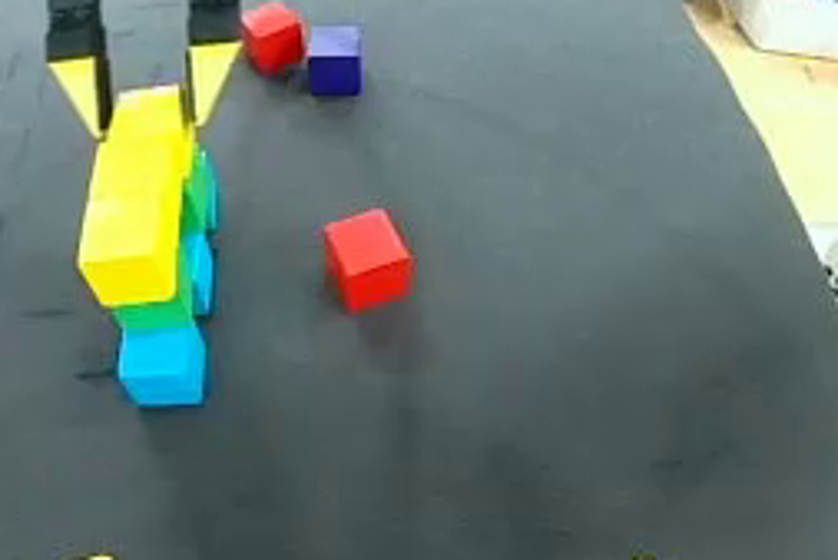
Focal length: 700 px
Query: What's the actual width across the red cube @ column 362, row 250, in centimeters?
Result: 3.7 cm.
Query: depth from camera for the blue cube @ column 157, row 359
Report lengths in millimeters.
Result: 279 mm.
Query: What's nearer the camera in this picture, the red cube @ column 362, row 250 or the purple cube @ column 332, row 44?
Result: The red cube.
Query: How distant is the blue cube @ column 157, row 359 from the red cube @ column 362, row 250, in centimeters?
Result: 10.1 cm.
